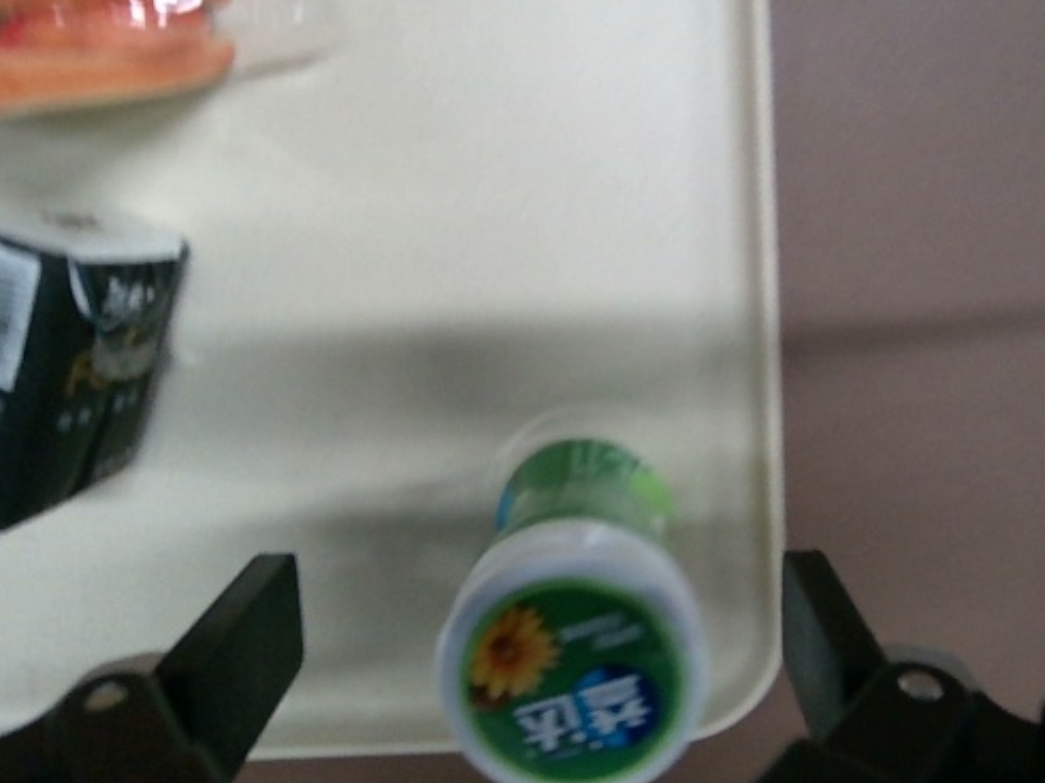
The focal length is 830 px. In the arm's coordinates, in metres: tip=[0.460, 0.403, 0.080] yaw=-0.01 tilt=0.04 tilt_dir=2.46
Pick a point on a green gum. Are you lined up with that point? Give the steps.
Green gum: at (570, 668)
Going straight down, the gripper lands at: (553, 539)
Offset right in the image ≈ 0.003 m
Offset up in the image ≈ -0.024 m
Image right, in the arm's axes = (cos(yaw), sin(yaw)) = (cos(-0.01), sin(-0.01)) = (1.000, -0.010)
Image up, in the arm's axes = (-sin(yaw), cos(yaw)) = (0.010, 1.000)
Move = offset right · image right + offset up · image up = 0.003 · (1.000, -0.010) + (-0.024) · (0.010, 1.000) = (0.003, -0.024) m
Goal = tip + move = (0.460, 0.403) + (0.003, -0.024) = (0.463, 0.379) m
Distance to move = √(0.003² + (-0.024)²) = 0.024 m
Lined up (within 0.02 m)? 0.024 ≥ 0.02, so no
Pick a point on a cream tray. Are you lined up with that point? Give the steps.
Cream tray: at (547, 88)
Going straight down, the gripper lands at: (553, 539)
Offset right in the image ≈ -0.006 m
Offset up in the image ≈ 0.099 m
Image right, in the arm's axes = (cos(yaw), sin(yaw)) = (cos(-0.01), sin(-0.01)) = (1.000, -0.010)
Image up, in the arm's axes = (-sin(yaw), cos(yaw)) = (0.010, 1.000)
Move = offset right · image right + offset up · image up = -0.006 · (1.000, -0.010) + 0.099 · (0.010, 1.000) = (-0.005, 0.099) m
Goal = tip + move = (0.460, 0.403) + (-0.005, 0.099) = (0.455, 0.502) m
Distance to move = √((-0.005)² + 0.099²) = 0.099 m
Lined up (within 0.02 m)? 0.099 ≥ 0.02, so no
